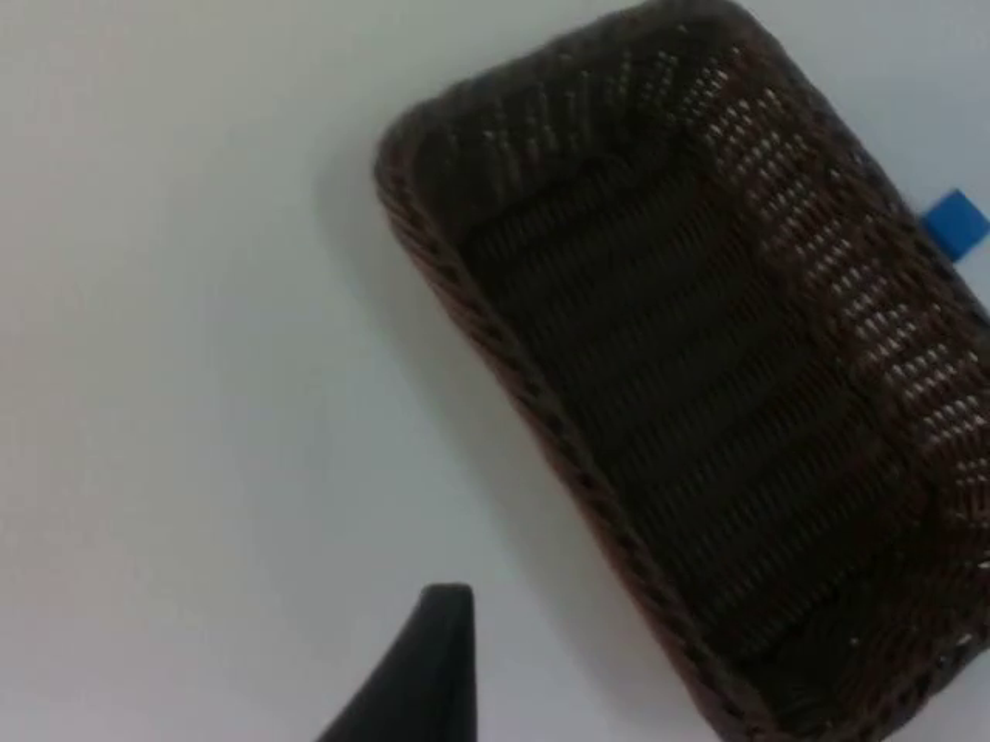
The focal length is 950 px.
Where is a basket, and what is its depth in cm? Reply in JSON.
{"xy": [514, 388], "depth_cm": 36.1}
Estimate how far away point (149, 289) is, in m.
0.41
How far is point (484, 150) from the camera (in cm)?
42.9
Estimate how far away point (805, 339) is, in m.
0.45
